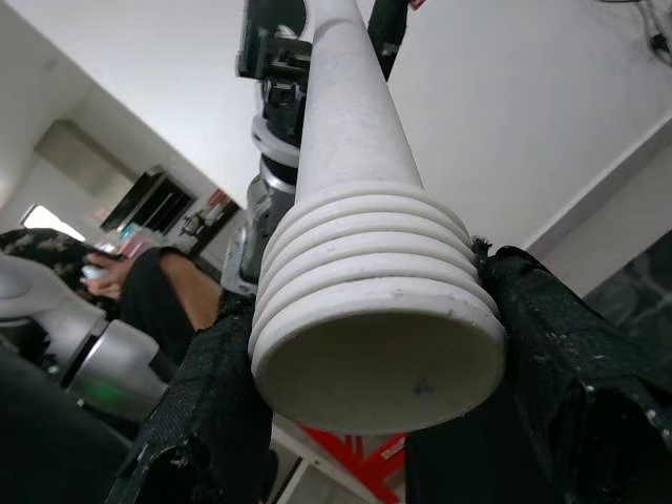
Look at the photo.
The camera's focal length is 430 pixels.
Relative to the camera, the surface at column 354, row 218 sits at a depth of 0.075 m.
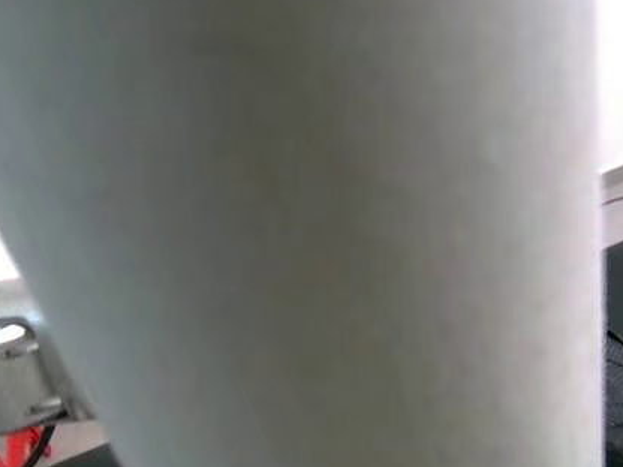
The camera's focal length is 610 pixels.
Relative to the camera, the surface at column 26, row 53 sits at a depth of 0.045 m.
